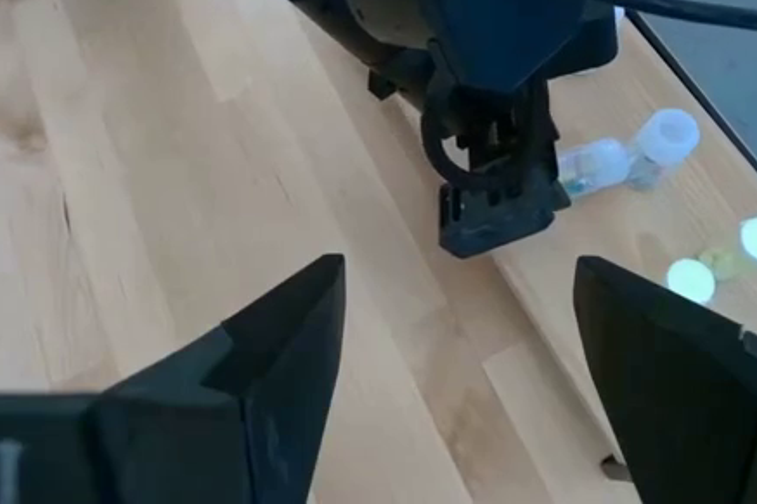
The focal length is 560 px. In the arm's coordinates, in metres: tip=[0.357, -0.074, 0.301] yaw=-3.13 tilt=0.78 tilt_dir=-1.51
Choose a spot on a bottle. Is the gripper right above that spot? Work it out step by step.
Bottle: pixel (591, 163)
Where the gripper would land: (433, 394)
Gap right in the image ≈ 0.109 m
Gap up in the image ≈ 0.144 m
Image right, in the arm's axes = (cos(yaw), sin(yaw)) = (cos(-3.13), sin(-3.13)) = (-1.000, -0.012)
Image up, in the arm's axes = (-sin(yaw), cos(yaw)) = (0.012, -1.000)
Move = gap right × image right + gap up × image up = 0.109 × (-1.000, -0.012) + 0.144 × (0.012, -1.000) = (-0.107, -0.145) m
New position = tip + move = (0.357, -0.074) + (-0.107, -0.145) = (0.250, -0.219) m
Distance to move = √((-0.107)² + (-0.145)²) = 0.180 m
Lined up (within 0.02 m)? 0.180 ≥ 0.02, so no
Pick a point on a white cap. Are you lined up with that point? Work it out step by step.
White cap: pixel (669, 137)
Where the gripper would land: (433, 394)
Gap right in the image ≈ 0.148 m
Gap up in the image ≈ 0.144 m
Image right, in the arm's axes = (cos(yaw), sin(yaw)) = (cos(-3.13), sin(-3.13)) = (-1.000, -0.012)
Image up, in the arm's axes = (-sin(yaw), cos(yaw)) = (0.012, -1.000)
Move = gap right × image right + gap up × image up = 0.148 × (-1.000, -0.012) + 0.144 × (0.012, -1.000) = (-0.146, -0.146) m
New position = tip + move = (0.357, -0.074) + (-0.146, -0.146) = (0.211, -0.220) m
Distance to move = √((-0.146)² + (-0.146)²) = 0.206 m
Lined up (within 0.02 m)? 0.206 ≥ 0.02, so no
